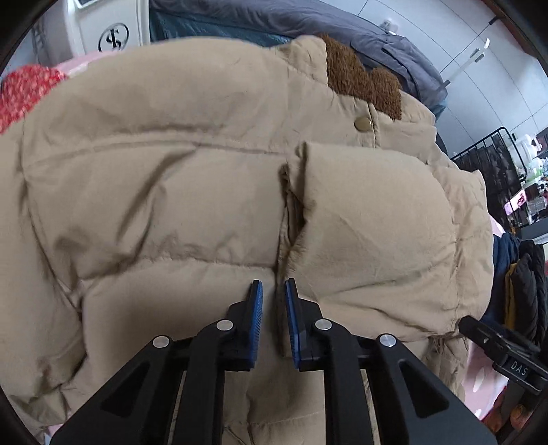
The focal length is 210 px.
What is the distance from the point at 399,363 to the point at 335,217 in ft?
0.300

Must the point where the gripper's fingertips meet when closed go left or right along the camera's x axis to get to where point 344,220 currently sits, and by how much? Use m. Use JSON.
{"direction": "right", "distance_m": 0.045}

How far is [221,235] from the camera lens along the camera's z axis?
0.403ft

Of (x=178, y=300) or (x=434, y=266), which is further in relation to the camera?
(x=434, y=266)

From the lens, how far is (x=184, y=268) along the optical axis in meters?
0.115

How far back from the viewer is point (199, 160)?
0.129 meters

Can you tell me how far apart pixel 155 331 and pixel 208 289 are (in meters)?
0.042

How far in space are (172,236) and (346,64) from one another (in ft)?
0.826

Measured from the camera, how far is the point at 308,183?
136 millimetres

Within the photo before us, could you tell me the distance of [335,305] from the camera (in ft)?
0.417

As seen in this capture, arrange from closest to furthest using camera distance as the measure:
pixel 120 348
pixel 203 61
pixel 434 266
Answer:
pixel 120 348, pixel 203 61, pixel 434 266

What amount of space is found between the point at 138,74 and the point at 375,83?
24.8 cm

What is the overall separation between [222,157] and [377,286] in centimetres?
14.5

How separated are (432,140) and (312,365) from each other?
11.37 inches

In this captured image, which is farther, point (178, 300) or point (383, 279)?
point (383, 279)

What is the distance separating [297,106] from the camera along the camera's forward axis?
0.538ft

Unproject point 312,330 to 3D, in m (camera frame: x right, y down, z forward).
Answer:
(0.016, 0.042, 0.077)

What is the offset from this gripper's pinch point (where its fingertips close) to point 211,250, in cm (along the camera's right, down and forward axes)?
(-3.6, -2.0, -0.9)

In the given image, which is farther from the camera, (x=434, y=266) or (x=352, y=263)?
(x=434, y=266)

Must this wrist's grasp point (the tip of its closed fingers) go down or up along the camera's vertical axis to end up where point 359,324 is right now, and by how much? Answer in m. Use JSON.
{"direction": "down", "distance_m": 0.030}

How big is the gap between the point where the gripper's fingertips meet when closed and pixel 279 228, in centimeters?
3.4

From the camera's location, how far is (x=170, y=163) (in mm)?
117

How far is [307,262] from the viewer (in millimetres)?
133

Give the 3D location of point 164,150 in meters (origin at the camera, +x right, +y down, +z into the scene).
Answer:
(-0.068, -0.048, 0.113)

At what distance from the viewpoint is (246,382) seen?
0.105 meters

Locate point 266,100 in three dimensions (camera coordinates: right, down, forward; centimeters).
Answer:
(-0.5, -10.4, 15.1)

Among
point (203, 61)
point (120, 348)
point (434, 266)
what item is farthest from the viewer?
point (434, 266)
